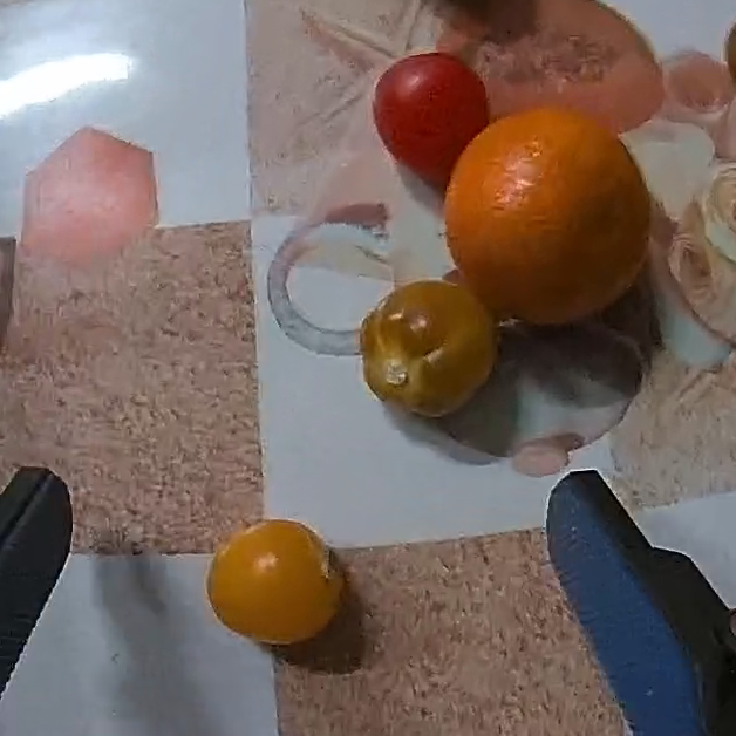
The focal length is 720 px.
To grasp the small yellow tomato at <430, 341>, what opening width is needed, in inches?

~0.9 inches

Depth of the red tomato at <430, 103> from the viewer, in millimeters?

~129 millimeters

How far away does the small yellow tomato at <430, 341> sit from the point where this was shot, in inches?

~4.5 inches

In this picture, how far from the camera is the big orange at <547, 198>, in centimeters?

~10.7 centimeters

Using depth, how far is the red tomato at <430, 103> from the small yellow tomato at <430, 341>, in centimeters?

~4.5 centimeters

